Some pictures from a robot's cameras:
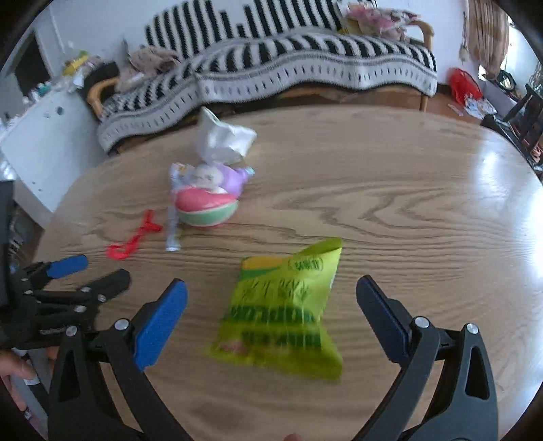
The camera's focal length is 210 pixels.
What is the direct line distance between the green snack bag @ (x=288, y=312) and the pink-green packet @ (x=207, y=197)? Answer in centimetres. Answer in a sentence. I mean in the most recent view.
The estimated distance from the pink-green packet @ (x=207, y=197) to the green snack bag @ (x=288, y=312) is 11.1 cm.

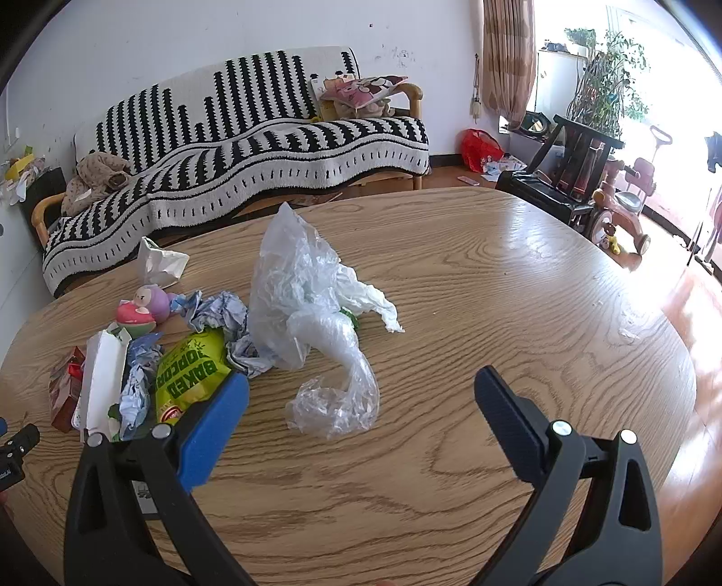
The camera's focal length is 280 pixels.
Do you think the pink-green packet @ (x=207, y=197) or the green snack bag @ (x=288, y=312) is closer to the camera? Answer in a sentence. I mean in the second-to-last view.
Depth-wise, of the pink-green packet @ (x=207, y=197) and the green snack bag @ (x=288, y=312), the nearer is the green snack bag.

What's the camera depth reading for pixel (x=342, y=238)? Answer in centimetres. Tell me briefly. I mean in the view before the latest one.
From the lens, pixel (x=342, y=238) is about 16.1 cm away.

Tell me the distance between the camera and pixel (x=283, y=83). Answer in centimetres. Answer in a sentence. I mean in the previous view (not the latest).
As far as I can tell, pixel (x=283, y=83) is 64.9 cm from the camera.

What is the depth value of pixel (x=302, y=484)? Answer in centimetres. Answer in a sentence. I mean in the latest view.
As far as I can tell, pixel (x=302, y=484) is 13.7 cm from the camera.

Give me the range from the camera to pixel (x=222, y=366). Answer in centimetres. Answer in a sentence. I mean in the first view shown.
Seen from the camera, pixel (x=222, y=366) lies at a depth of 12.1 cm.

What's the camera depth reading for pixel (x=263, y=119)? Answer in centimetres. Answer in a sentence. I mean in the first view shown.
Relative to the camera, pixel (x=263, y=119) sits at a depth of 28.6 cm.

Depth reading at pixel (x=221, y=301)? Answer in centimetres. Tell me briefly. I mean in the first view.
The z-distance from the camera to pixel (x=221, y=301) is 15.0 cm.

